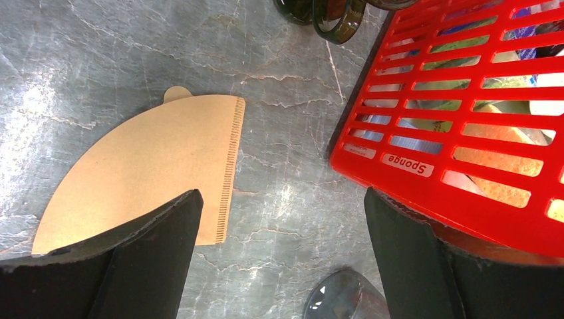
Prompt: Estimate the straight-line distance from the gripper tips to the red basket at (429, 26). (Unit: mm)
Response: about 182 mm

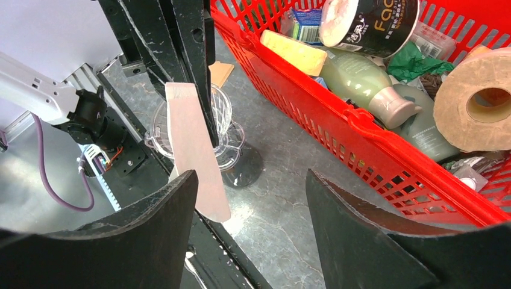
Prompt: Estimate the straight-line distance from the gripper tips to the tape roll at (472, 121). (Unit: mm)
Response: about 308 mm

